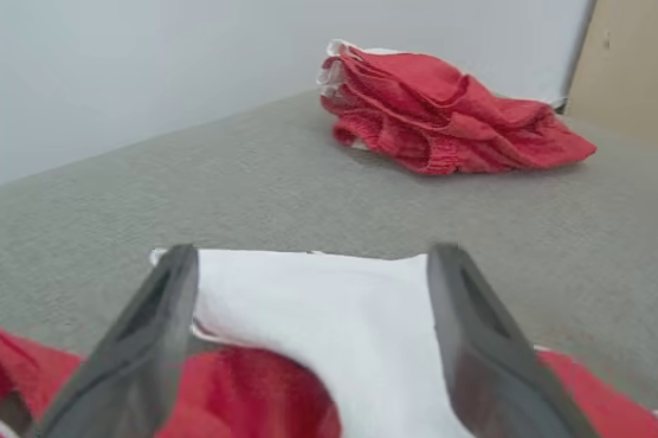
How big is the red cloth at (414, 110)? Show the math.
True span ≈ 16.6 cm
Edges: (330, 78), (560, 166)
Span in the image = √((560 - 330)² + (166 - 78)²) = 246 px
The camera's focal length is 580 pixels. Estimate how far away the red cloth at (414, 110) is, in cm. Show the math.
Depth = focal length × true span / span in the image = 580 × 16.6 / 246 = 39.1 cm
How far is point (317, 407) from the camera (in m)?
0.161
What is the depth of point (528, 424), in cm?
6.8
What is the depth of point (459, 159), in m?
0.357
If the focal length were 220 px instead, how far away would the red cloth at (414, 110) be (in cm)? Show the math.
Depth = focal length × true span / span in the image = 220 × 16.6 / 246 = 14.8 cm
